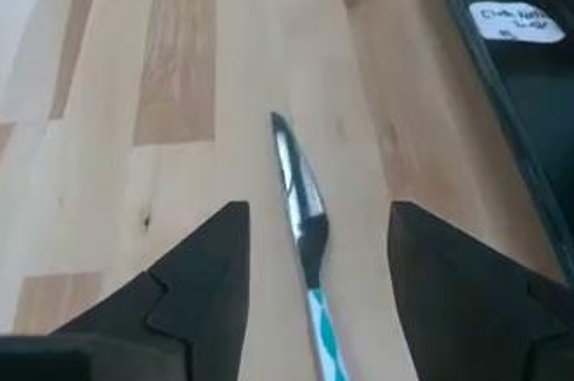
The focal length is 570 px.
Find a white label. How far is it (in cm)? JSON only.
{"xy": [508, 19], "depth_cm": 33.1}
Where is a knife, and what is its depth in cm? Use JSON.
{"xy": [304, 205], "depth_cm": 27.4}
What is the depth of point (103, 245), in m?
0.270
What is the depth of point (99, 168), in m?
0.300
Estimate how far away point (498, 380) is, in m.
0.066
